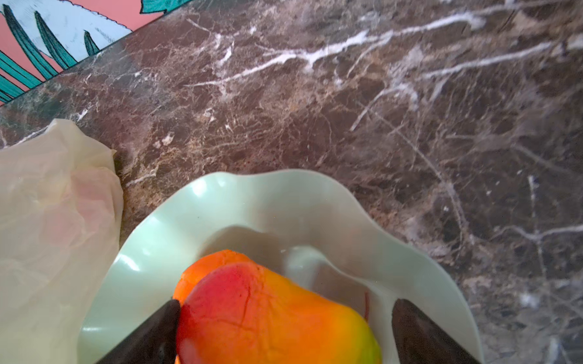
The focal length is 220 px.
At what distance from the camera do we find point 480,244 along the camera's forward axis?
0.482 feet

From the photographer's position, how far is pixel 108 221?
0.641 ft

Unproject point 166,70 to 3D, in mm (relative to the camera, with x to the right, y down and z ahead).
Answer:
(-153, -126, 263)

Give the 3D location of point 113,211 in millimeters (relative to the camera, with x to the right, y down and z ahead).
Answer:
(-173, 26, 206)

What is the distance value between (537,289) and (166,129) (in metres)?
0.330

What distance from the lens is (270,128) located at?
207mm

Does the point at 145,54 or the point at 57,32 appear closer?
the point at 145,54

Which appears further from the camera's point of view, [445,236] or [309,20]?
[309,20]

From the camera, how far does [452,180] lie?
6.26 inches

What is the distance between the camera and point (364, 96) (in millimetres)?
190

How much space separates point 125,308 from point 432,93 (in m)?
0.269

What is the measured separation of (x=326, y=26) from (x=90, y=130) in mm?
312

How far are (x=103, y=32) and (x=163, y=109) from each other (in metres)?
0.205

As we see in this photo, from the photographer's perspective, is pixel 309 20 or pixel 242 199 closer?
pixel 242 199

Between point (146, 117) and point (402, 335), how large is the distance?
302 mm

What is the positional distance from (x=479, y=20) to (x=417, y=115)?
0.282ft

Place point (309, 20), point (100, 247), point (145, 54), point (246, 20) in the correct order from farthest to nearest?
point (145, 54) → point (246, 20) → point (309, 20) → point (100, 247)

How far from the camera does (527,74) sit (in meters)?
0.161

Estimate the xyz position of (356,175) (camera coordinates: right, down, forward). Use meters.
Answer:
(0.052, -0.005, 0.177)

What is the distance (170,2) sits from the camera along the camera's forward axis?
12.18 inches

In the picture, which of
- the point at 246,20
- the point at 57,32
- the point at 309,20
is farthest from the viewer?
the point at 57,32

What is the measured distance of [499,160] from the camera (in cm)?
15.4

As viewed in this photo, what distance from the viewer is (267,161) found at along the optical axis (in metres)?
0.201
